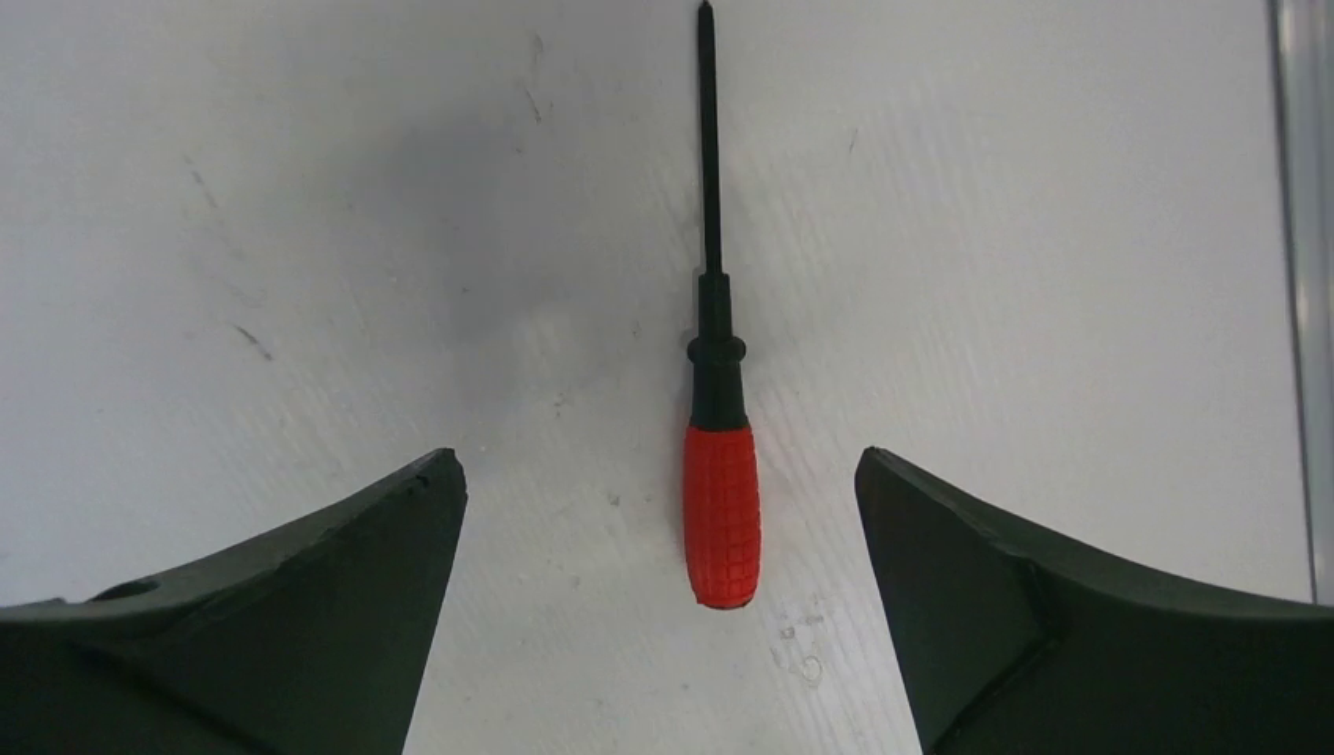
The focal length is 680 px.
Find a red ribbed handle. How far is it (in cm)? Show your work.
Location: (719, 452)
Edges: (722, 431), (722, 607)
Size in pixels = 607 - 431 = 176 px
Real size: about 5.3 cm
Depth = focal length * real size / size in pixels = 680 * 5.3 / 176 = 20.5 cm
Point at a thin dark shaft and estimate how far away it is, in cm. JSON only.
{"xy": [710, 140], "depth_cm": 18.1}
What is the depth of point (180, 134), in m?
0.170
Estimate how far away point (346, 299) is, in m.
0.185
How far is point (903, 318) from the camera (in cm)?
20.2
